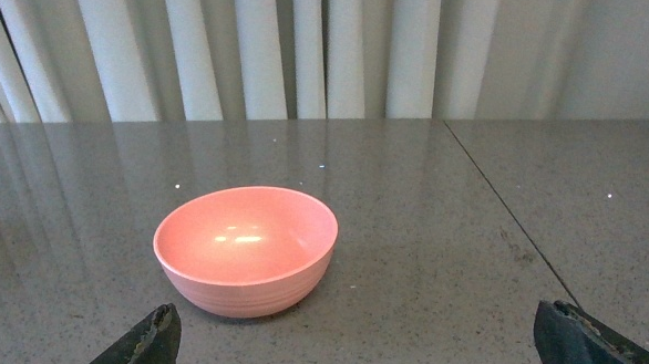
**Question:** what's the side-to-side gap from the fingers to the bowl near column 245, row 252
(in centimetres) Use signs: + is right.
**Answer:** -6.3

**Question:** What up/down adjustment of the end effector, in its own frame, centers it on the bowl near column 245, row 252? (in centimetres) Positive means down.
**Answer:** 14.9

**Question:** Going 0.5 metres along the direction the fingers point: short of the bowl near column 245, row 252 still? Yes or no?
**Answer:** no

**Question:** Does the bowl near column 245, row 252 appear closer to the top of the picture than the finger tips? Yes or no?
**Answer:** yes

